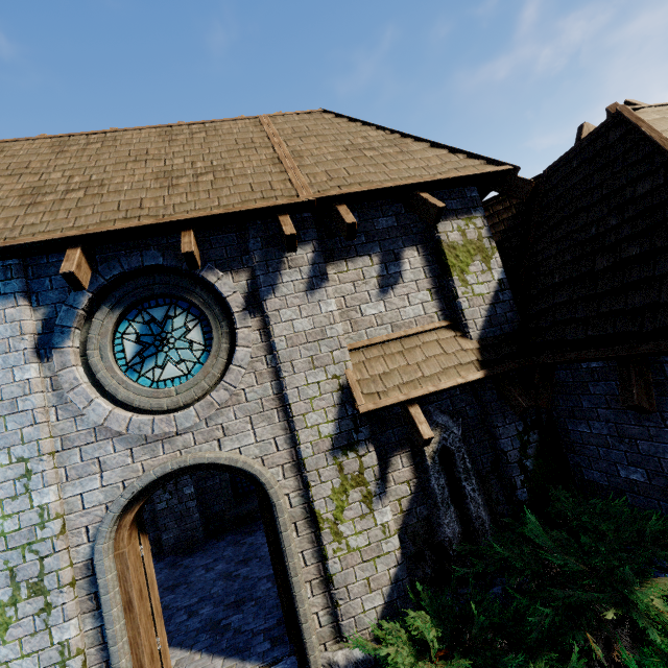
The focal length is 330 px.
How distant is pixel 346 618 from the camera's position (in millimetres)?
4234

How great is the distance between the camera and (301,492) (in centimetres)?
449

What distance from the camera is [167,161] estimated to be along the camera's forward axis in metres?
5.57

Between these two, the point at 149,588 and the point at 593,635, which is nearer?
the point at 593,635

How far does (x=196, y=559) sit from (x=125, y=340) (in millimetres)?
6311

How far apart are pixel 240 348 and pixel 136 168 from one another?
355 centimetres

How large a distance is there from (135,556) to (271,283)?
398cm

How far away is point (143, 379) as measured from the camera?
4.62 metres

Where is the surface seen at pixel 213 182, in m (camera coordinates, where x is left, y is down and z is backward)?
(1.85, -2.32, -5.11)

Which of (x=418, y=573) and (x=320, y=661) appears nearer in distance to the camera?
(x=320, y=661)

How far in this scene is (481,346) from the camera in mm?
5109

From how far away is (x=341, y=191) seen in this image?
479 centimetres

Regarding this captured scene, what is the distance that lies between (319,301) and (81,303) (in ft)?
10.3

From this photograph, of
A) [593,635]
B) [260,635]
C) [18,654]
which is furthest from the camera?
[260,635]

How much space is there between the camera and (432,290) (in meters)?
5.41

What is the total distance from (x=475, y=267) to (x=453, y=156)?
2024mm

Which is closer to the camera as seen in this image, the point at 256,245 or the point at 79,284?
the point at 79,284

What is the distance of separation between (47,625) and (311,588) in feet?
9.72

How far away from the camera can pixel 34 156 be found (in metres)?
5.71

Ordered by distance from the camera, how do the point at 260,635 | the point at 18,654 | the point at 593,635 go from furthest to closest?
the point at 260,635, the point at 18,654, the point at 593,635

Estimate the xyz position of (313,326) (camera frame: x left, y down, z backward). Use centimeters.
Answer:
(29, -11, -477)

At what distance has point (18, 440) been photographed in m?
3.95

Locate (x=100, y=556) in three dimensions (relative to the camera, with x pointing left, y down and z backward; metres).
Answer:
(2.71, 2.59, -3.89)
